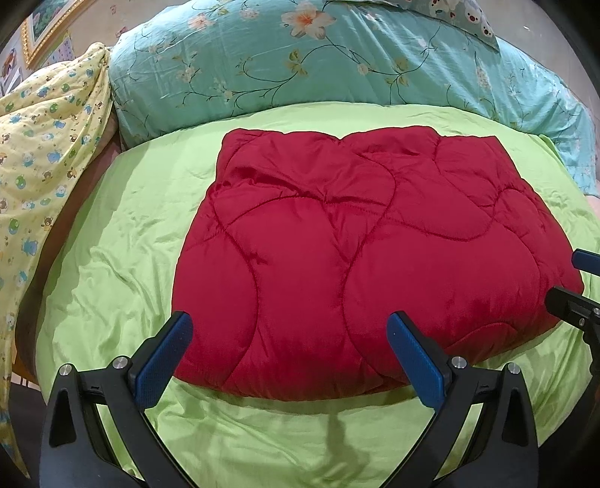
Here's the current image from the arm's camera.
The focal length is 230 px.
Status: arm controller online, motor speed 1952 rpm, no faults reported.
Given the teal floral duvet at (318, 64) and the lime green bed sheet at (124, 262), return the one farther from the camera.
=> the teal floral duvet
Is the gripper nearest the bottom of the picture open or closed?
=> The gripper is open, with its two fingers spread well apart.
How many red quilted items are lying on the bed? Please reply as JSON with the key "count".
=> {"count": 1}
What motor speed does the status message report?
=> The status message reports a motor speed of 1952 rpm.
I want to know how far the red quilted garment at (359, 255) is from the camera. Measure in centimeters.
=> 16.6 centimeters
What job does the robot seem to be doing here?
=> It seems to be folding or tidying bedding on a bed.
